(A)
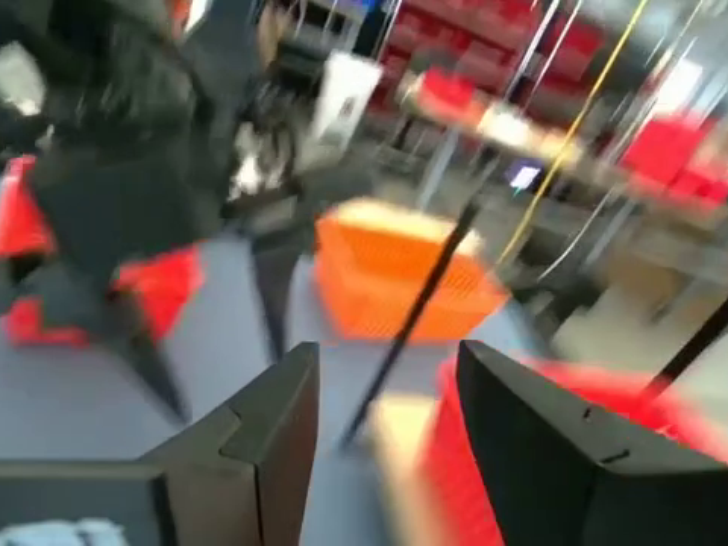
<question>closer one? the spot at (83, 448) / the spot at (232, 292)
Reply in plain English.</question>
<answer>That's the spot at (83, 448).</answer>
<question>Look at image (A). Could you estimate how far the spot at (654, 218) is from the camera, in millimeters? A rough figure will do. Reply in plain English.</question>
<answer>3257mm, roughly.</answer>
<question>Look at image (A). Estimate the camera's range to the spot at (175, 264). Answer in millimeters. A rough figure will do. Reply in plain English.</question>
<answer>I'd estimate 313mm.</answer>
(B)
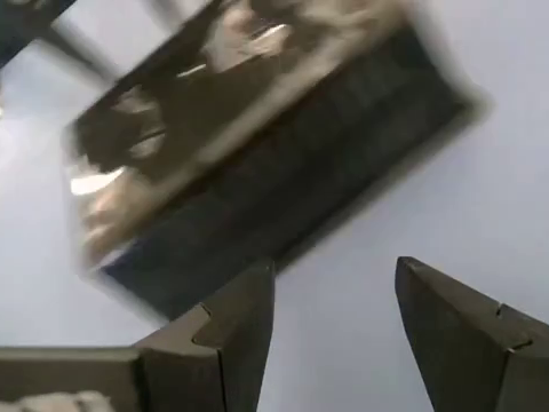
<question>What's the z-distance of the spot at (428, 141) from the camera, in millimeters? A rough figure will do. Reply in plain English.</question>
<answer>Close to 145mm.</answer>
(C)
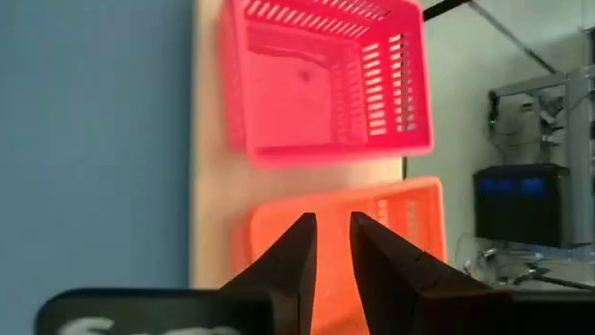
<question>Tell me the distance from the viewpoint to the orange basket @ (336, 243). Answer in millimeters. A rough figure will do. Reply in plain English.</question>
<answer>251mm, roughly.</answer>
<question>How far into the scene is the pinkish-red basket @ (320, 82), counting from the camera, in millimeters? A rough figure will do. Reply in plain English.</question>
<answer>Roughly 262mm from the viewpoint.</answer>
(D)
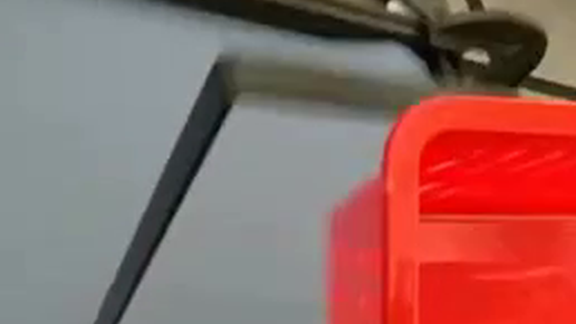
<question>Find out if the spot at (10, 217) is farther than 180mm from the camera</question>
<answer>yep</answer>
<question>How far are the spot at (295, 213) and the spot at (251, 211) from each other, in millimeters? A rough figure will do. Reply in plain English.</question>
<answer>Just about 25mm.</answer>
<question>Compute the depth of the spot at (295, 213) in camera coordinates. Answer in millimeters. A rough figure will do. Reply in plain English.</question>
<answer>I'd estimate 368mm.</answer>
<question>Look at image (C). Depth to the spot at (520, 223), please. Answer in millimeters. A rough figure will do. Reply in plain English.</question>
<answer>2057mm, roughly.</answer>
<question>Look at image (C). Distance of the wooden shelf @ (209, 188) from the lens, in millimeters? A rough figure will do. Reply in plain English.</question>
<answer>The depth is 204mm.</answer>
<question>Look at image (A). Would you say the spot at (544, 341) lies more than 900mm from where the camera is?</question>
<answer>nope</answer>
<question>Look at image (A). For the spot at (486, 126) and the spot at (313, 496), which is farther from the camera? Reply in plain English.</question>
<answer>Probably the spot at (486, 126).</answer>
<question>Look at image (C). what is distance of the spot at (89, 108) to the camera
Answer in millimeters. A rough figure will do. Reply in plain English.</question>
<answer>Estimated at 202mm.</answer>
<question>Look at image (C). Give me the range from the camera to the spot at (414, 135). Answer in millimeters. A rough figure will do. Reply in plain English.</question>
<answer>Estimated at 253mm.</answer>
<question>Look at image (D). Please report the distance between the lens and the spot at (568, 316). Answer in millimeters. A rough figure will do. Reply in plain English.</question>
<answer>That's 176mm.</answer>
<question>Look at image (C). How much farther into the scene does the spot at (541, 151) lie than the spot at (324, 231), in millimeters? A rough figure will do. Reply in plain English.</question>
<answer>by 2323mm</answer>
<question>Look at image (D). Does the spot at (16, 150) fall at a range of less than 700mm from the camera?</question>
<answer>yep</answer>
